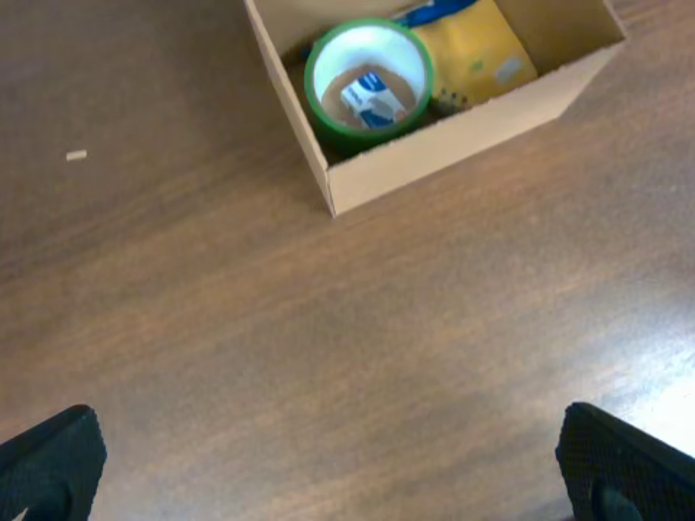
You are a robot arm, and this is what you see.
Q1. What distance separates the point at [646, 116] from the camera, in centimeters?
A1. From where the picture was taken, the point at [646, 116] is about 36.6 centimeters away.

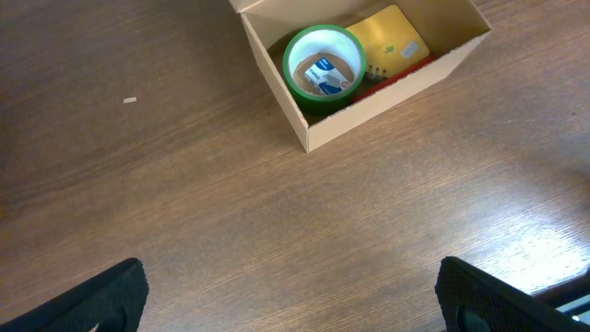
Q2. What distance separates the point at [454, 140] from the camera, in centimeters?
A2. From where the picture was taken, the point at [454, 140] is about 35.2 centimeters away.

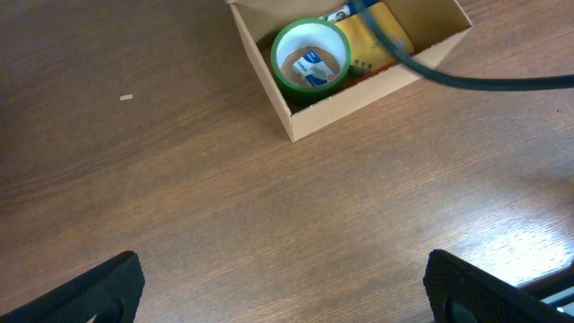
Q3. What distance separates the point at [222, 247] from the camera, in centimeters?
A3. From where the picture was taken, the point at [222, 247] is about 34.7 centimeters away.

